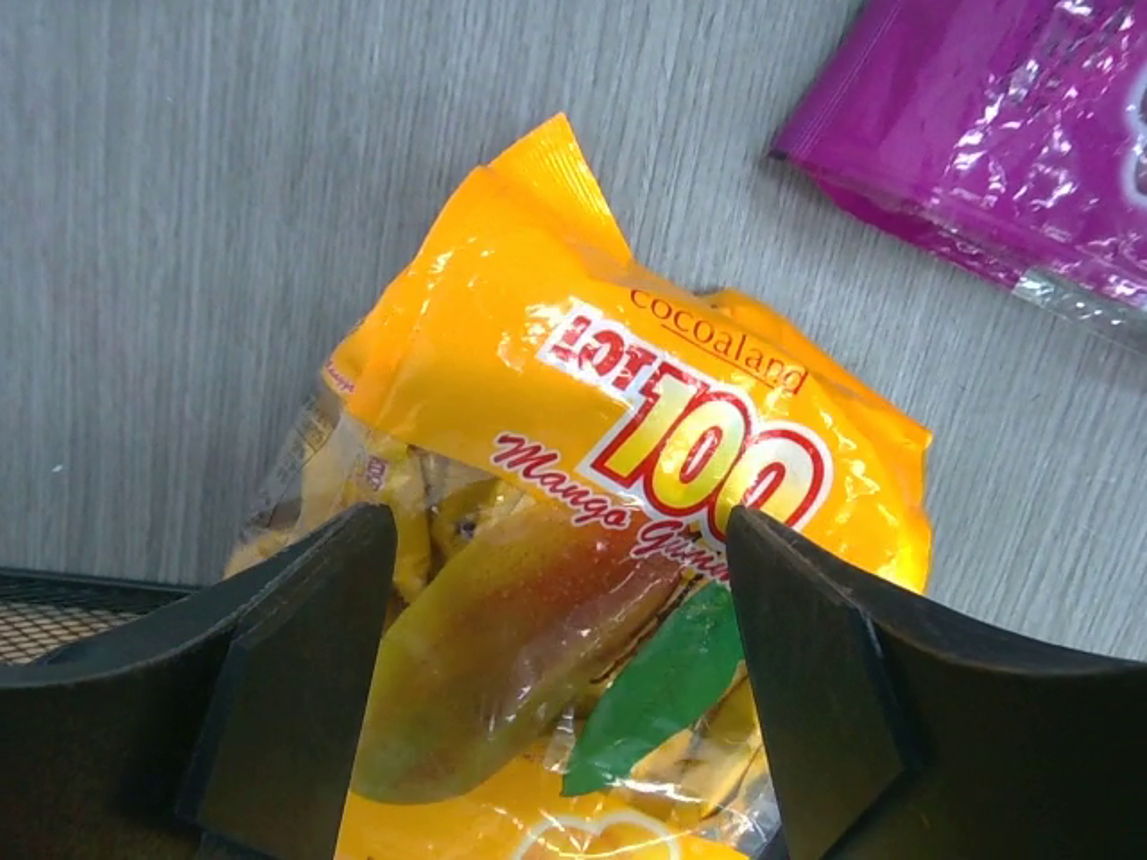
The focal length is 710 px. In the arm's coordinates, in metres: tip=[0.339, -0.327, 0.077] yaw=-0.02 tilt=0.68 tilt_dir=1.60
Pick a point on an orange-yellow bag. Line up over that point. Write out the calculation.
Orange-yellow bag: at (563, 420)
Spot straight below the gripper: (559, 520)
Gap right in the picture ~ 0.002 m
Gap up in the picture ~ 0.023 m
Picture right, in the arm's axes = (cos(yaw), sin(yaw)) = (cos(-0.02), sin(-0.02)) = (1.000, -0.020)
Picture up, in the arm's axes = (-sin(yaw), cos(yaw)) = (0.020, 1.000)
Move = gap right * picture right + gap up * picture up = 0.002 * (1.000, -0.020) + 0.023 * (0.020, 1.000) = (0.002, 0.023) m
Target = tip + move = (0.339, -0.327) + (0.002, 0.023) = (0.341, -0.304) m
Length of the move = sqrt(0.002**2 + 0.023**2) = 0.023 m
Lined up before moving (within 0.02 m)? 0.023 >= 0.02, so no
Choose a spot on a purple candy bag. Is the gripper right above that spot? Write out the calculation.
Purple candy bag: at (974, 126)
Spot straight below the gripper: (559, 520)
Gap right in the picture ~ 0.084 m
Gap up in the picture ~ 0.082 m
Picture right, in the arm's axes = (cos(yaw), sin(yaw)) = (cos(-0.02), sin(-0.02)) = (1.000, -0.020)
Picture up, in the arm's axes = (-sin(yaw), cos(yaw)) = (0.020, 1.000)
Move = gap right * picture right + gap up * picture up = 0.084 * (1.000, -0.020) + 0.082 * (0.020, 1.000) = (0.086, 0.080) m
Target = tip + move = (0.339, -0.327) + (0.086, 0.080) = (0.425, -0.247) m
Length of the move = sqrt(0.086**2 + 0.080**2) = 0.117 m
Lined up (within 0.02 m)? 0.117 >= 0.02, so no
